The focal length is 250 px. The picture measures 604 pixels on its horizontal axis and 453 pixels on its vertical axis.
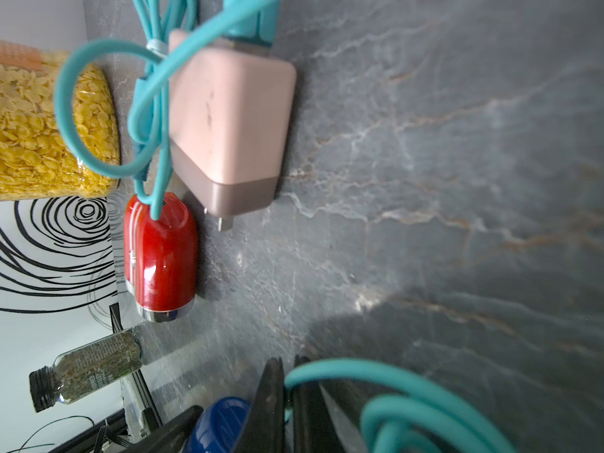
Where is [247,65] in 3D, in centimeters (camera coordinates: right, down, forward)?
(-1.4, -3.8, 6.3)

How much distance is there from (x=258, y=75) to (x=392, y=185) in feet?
0.144

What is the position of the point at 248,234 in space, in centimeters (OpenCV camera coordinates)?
(-2.5, 0.3, 11.6)

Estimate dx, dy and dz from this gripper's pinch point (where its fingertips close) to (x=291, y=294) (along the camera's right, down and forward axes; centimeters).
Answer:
(0.1, -2.5, 0.6)

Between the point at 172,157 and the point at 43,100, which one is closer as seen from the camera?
the point at 172,157

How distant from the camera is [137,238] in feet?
0.444

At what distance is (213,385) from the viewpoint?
0.173m

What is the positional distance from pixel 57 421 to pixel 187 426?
0.576m

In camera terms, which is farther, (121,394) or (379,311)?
(121,394)

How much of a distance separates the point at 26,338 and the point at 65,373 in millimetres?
210

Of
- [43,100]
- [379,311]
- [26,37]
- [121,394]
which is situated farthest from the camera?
[121,394]

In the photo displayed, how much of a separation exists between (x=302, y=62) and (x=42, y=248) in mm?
494

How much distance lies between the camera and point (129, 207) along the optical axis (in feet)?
0.461

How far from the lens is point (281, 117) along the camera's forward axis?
0.077 m

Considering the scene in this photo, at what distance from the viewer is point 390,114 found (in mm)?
64

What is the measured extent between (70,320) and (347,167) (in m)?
0.574

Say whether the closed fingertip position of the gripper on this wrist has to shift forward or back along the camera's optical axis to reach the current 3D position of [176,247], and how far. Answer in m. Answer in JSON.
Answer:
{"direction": "forward", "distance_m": 0.039}

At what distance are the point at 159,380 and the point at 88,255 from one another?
26.3cm

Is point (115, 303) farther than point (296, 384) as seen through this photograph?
Yes

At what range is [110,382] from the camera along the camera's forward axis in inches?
12.19

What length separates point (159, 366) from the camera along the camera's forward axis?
0.277 metres

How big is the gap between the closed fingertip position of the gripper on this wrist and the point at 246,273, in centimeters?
4.5

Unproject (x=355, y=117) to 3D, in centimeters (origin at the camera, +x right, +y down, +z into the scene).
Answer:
(1.4, -2.8, 7.1)

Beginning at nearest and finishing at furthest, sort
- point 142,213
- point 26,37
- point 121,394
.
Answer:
point 142,213 < point 26,37 < point 121,394

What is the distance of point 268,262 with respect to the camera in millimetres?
108

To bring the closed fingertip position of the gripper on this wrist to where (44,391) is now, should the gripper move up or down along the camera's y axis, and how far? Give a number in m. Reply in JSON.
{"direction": "down", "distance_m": 0.120}

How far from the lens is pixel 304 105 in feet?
0.268
